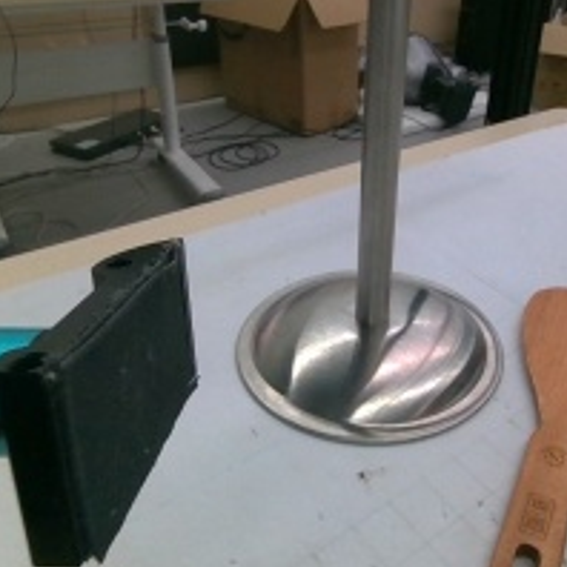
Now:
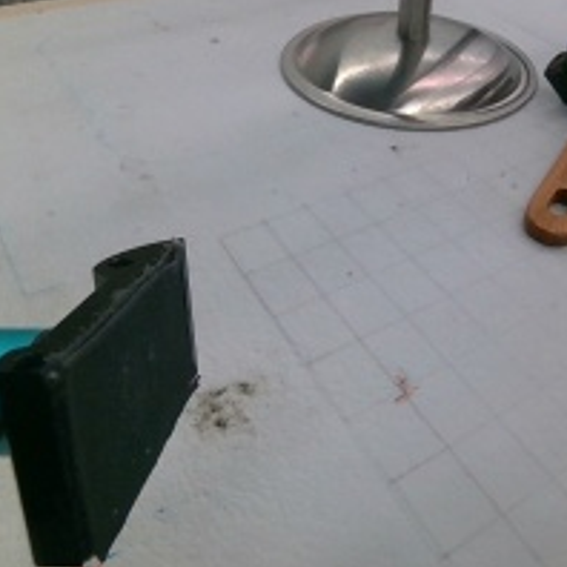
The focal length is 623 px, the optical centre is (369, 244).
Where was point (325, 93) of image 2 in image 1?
[282, 399]
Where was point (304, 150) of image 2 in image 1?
[265, 488]
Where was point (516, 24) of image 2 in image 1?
[474, 273]
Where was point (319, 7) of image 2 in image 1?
[275, 266]
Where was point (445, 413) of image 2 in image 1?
out of view
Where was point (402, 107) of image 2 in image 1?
[364, 412]
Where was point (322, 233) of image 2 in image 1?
out of view
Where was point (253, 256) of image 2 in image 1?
out of view
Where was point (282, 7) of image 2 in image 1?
[237, 270]
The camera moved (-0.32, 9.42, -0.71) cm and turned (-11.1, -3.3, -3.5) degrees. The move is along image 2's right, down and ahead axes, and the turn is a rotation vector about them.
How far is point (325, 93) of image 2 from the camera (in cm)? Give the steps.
Match in image 1: (282, 399)
Lens distortion: small
With the camera's turn undone = (282, 399) rotated by (11.1, 3.3, 3.5) degrees = (315, 270)
Parallax in y = 270 − 93 = 177 px
Pixels from centre = 270 − 244 = 26 px
Depth = (focal length × move down − pixels from centre × move ahead) ÷ parallax = (623 × 9.42 − 26 × (-0.71)) ÷ 177 = (5868.66 − (-18.46)) ÷ 177 = 5887.12 ÷ 177 = 33.3 cm
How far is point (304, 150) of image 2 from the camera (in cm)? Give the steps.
Match in image 1: (265, 488)
Lens distortion: small
With the camera's turn undone = (265, 488) rotated by (11.1, 3.3, 3.5) degrees = (296, 351)
Parallax in y = 351 − 150 = 201 px
Pixels from centre = 351 − 244 = 107 px
Depth = (focal length × move down − pixels from centre × move ahead) ÷ parallax = (623 × 9.42 − 107 × (-0.71)) ÷ 201 = (5868.66 − (-75.97)) ÷ 201 = 5944.63 ÷ 201 = 29.6 cm
